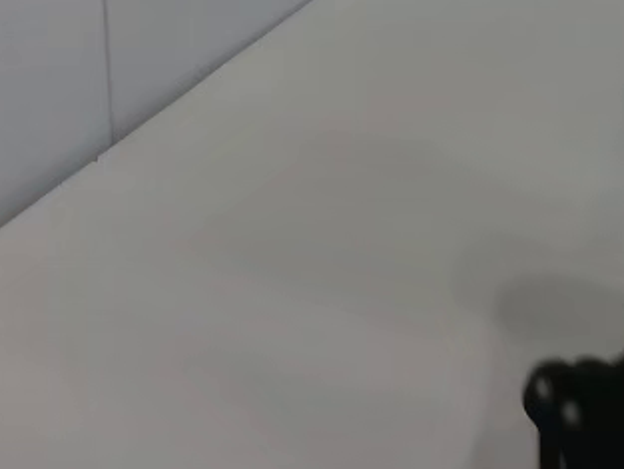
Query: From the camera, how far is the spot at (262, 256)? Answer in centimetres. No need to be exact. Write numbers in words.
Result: fifty-three centimetres
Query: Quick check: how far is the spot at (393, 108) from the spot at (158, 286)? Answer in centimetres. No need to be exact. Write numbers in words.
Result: twenty centimetres
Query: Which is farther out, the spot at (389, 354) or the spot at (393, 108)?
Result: the spot at (393, 108)
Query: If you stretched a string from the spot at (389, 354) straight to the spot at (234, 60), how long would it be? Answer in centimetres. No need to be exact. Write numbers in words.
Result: twenty-seven centimetres
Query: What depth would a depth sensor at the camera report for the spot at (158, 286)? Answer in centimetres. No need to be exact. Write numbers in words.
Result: fifty-one centimetres
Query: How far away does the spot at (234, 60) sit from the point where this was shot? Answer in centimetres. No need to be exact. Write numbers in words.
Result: sixty-nine centimetres
